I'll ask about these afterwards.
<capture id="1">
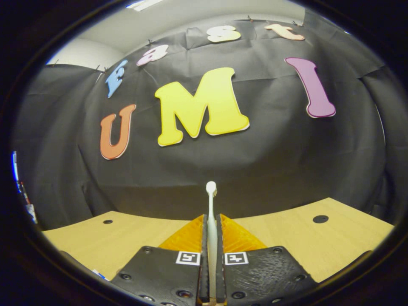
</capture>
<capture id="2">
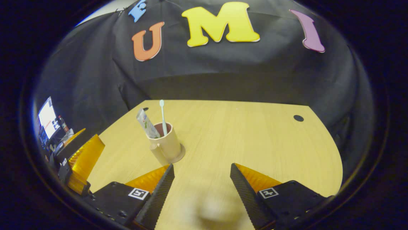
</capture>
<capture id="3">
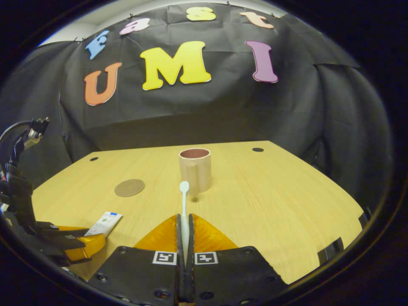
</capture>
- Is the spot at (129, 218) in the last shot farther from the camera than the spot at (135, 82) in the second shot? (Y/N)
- N
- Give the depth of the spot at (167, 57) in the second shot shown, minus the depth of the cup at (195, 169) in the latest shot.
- 29.1 cm
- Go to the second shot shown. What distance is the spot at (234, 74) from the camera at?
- 50.0 cm
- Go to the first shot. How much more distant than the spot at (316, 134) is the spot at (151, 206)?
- 17.1 cm
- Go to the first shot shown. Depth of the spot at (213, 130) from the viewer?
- 45.7 cm
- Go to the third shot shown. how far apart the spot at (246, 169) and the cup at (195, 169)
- 22.0 cm
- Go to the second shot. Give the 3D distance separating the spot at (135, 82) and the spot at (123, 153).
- 63.8 cm
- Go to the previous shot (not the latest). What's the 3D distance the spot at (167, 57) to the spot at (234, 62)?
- 37.3 cm
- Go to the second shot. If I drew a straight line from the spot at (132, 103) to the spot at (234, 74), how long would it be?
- 83.1 cm
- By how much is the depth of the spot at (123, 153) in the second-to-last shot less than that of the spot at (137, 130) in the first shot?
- 22.9 cm
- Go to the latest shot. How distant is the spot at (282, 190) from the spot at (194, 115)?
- 53.7 cm
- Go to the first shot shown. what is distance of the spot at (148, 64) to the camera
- 59.9 cm
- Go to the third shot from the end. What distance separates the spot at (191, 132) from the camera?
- 48.3 cm
